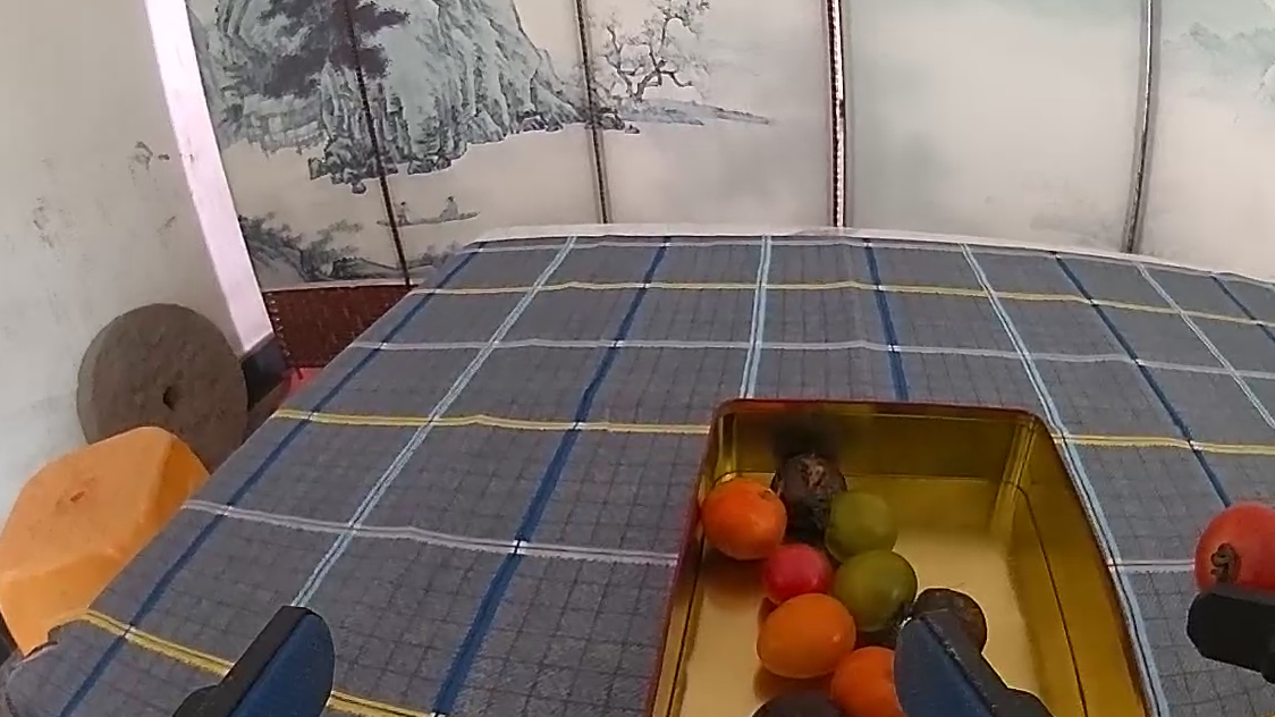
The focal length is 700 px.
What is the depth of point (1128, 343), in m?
0.447
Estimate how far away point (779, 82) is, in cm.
95.0
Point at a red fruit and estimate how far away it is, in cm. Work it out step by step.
Pixel: (793, 568)
Endpoints: (761, 578), (831, 562)
Span in pixels = sqrt((831 - 761)**2 + (578 - 562)**2) = 72 px
Physical span ~ 3.1 cm
Distance = focal length * physical span / span in pixels = 700 * 3.1 / 72 = 30.1 cm
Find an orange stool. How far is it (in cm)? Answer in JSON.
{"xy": [100, 503], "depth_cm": 68.7}
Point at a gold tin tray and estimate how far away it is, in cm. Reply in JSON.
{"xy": [995, 523], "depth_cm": 32.0}
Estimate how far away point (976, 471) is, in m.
0.339
